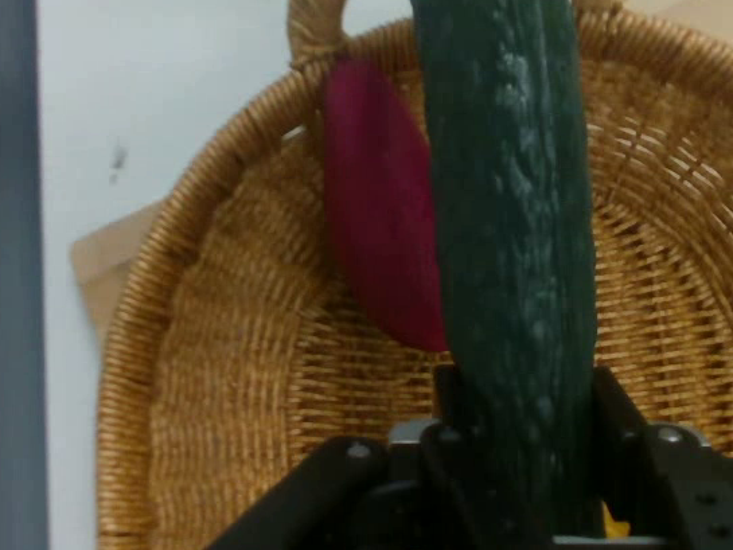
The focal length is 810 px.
- Where along the depth axis is the smooth magenta sweet potato at [378, 205], counting from the camera (inches)? Don't guess: give skip if it isn't shown.
= 10.1
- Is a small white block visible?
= nope
- How far is pixel [627, 378] from me, looking through this camera (inches)?
= 12.0
- Using depth, how far is pixel [638, 436] from the cucumber at [510, 211] (inches)? Don't guess: give skip if it isn't shown.
= 1.8
- ribbed basket floor visible?
= yep
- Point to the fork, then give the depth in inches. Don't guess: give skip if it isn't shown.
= skip
- Does the camera see pixel [65, 422] at a greater distance than pixel [153, 241]?
= yep
